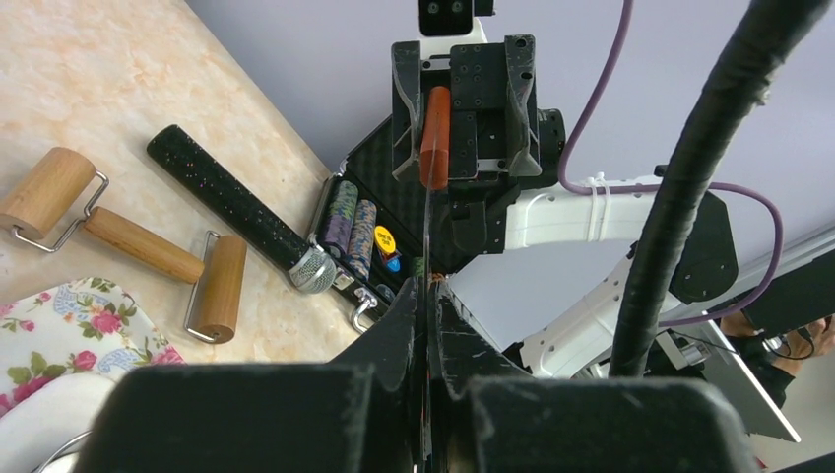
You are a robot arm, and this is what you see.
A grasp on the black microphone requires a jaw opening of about 4.0 cm.
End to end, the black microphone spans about 22.9 cm.
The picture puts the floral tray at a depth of 28.1 cm.
